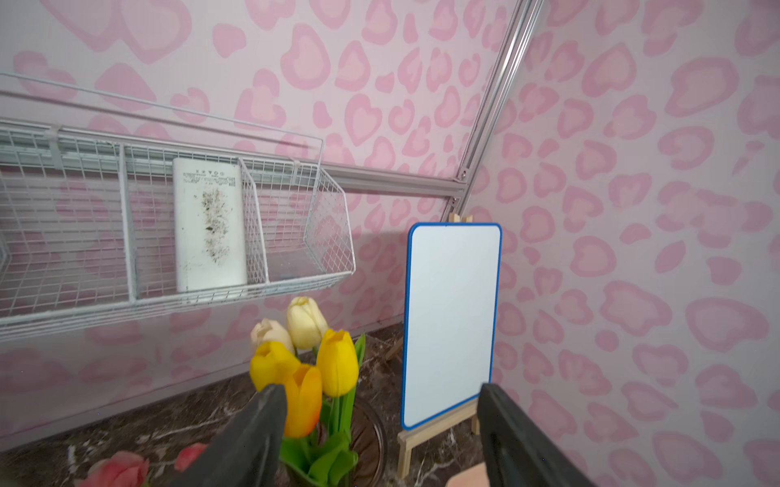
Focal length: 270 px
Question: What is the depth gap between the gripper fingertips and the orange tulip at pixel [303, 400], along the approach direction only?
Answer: 4.8 centimetres

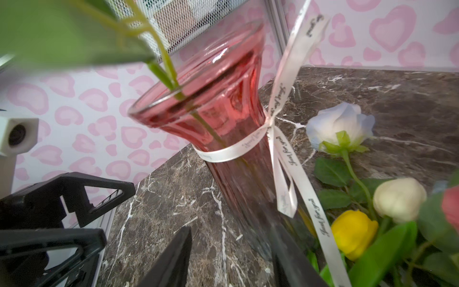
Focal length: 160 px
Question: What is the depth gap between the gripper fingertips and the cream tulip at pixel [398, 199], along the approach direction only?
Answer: 5.3 centimetres

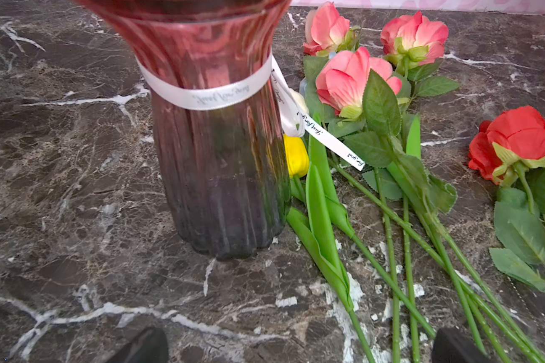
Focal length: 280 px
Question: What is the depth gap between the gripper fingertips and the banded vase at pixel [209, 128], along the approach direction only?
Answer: 6.7 centimetres

